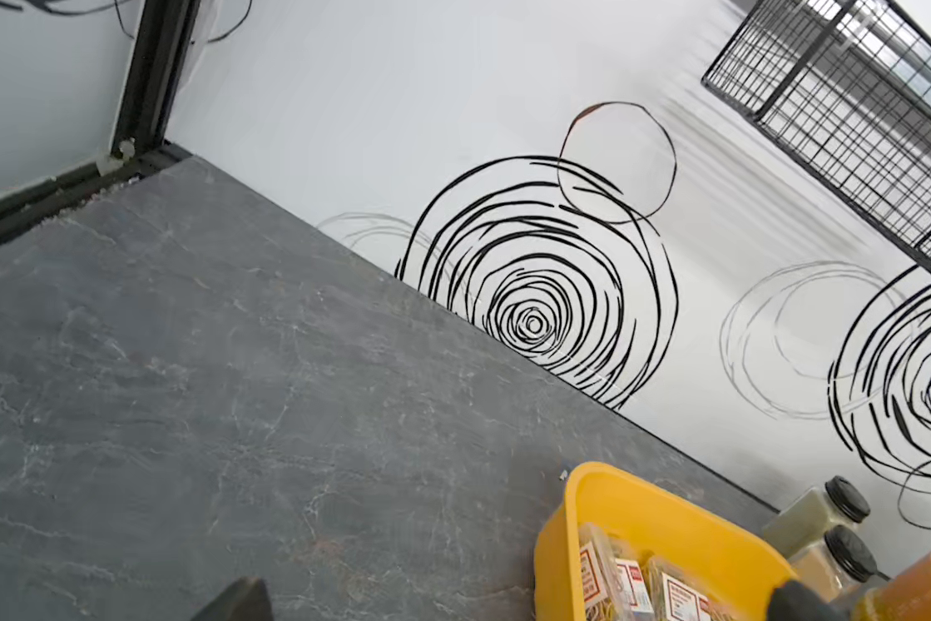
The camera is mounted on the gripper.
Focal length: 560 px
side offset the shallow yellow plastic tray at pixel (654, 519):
0.11 meters right
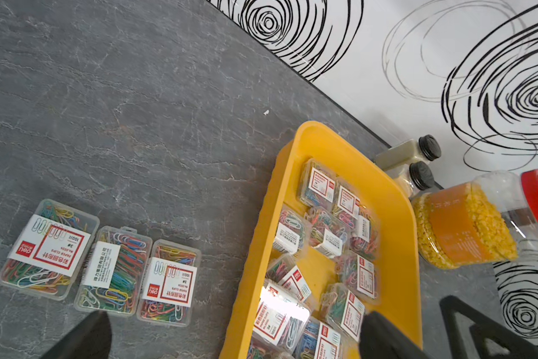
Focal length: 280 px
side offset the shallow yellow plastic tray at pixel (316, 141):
0.12 meters right
